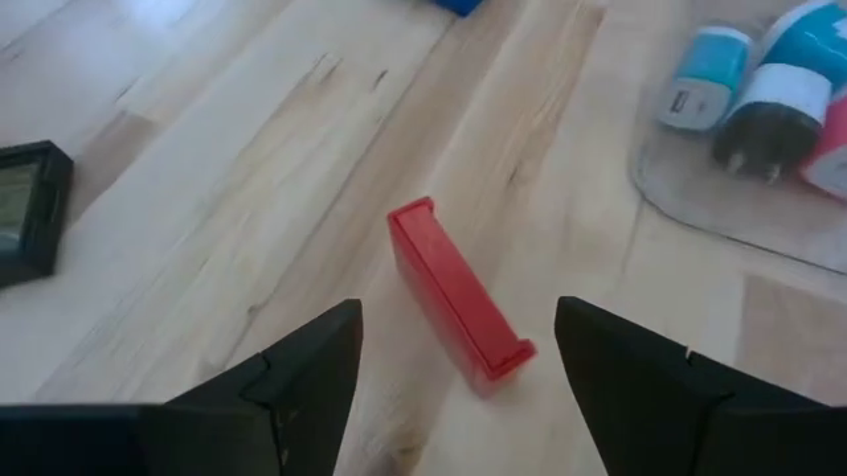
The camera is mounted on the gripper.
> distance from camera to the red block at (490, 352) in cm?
roughly 12.3 centimetres
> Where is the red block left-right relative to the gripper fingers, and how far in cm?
0.8 centimetres right
